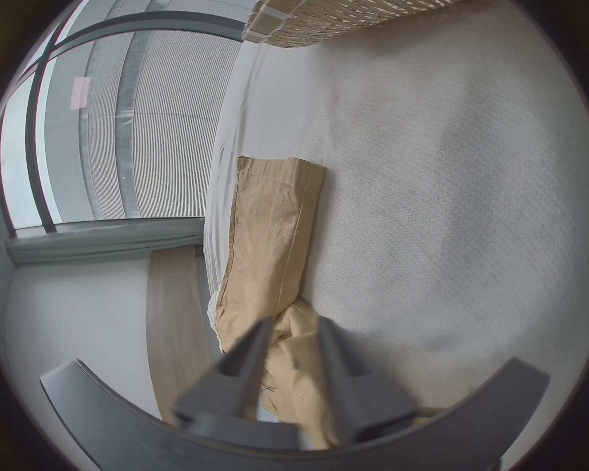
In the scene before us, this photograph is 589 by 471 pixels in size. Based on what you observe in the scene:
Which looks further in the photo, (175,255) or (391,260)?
(175,255)

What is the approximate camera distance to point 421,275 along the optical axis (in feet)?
0.224

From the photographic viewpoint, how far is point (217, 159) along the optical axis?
0.642 m

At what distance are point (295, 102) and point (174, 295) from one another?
4.111 feet

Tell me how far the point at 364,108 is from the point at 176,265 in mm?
1421

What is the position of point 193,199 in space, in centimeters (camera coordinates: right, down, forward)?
(-78.7, -29.2, 110.8)

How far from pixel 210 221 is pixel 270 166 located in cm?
69.4

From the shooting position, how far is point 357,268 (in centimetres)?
10.4

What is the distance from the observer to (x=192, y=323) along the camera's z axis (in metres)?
0.820

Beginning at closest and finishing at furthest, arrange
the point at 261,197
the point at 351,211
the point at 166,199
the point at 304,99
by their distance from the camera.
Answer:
the point at 351,211 → the point at 304,99 → the point at 261,197 → the point at 166,199

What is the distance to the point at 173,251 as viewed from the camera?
1.145 meters

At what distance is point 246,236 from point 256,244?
51 millimetres

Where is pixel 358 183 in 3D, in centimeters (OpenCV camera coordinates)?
(4.3, -3.5, 9.8)

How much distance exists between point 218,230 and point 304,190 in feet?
1.650

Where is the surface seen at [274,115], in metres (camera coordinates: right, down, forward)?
(-0.027, -0.168, 0.187)

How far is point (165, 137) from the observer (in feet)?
2.467

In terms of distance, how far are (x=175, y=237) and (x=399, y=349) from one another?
1.452 m

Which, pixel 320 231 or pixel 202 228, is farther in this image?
pixel 202 228

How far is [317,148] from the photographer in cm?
12.5

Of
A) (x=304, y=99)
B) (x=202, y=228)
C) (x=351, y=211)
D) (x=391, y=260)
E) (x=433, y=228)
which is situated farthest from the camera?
(x=202, y=228)

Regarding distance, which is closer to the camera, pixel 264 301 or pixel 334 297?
pixel 334 297

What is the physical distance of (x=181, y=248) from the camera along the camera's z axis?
3.924 feet

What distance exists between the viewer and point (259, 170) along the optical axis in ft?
0.742
